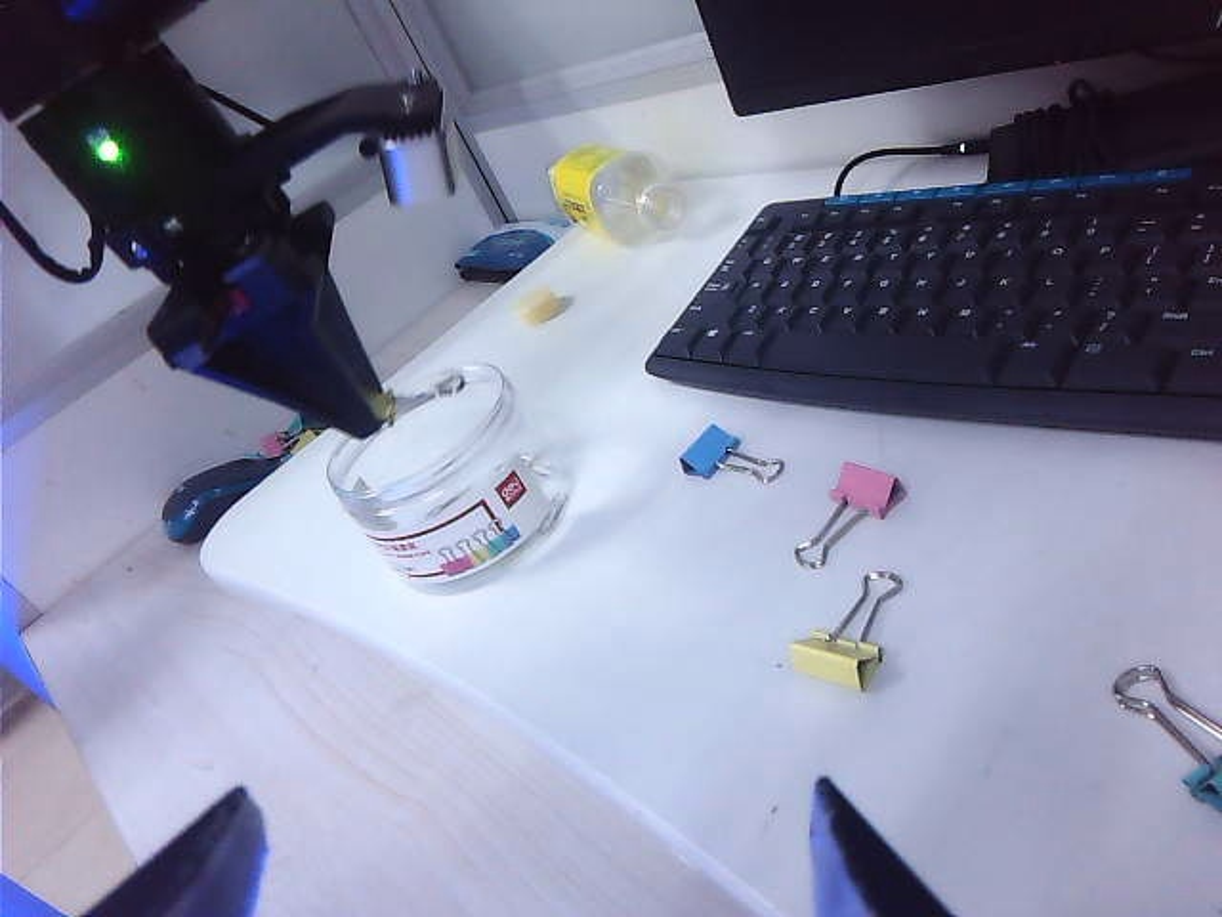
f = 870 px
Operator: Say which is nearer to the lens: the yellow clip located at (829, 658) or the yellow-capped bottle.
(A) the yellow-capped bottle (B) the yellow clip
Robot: (B) the yellow clip
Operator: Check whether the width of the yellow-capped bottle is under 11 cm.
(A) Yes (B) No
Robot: (A) Yes
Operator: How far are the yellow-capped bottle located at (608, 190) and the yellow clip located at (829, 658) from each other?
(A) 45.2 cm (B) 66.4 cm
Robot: (A) 45.2 cm
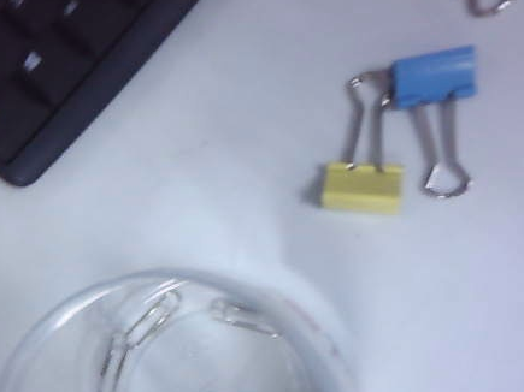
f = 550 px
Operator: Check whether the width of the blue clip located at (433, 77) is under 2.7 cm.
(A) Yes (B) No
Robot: (A) Yes
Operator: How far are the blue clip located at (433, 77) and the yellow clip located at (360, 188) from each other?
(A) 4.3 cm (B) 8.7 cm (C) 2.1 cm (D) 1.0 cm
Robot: (A) 4.3 cm
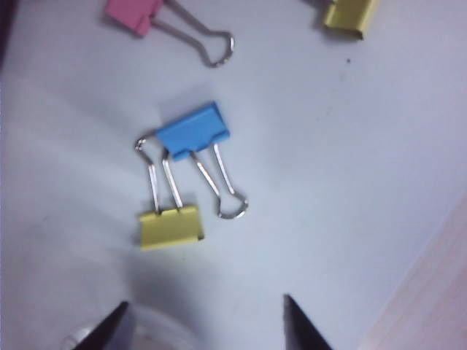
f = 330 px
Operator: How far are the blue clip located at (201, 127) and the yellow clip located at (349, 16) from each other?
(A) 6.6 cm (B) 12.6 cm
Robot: (A) 6.6 cm
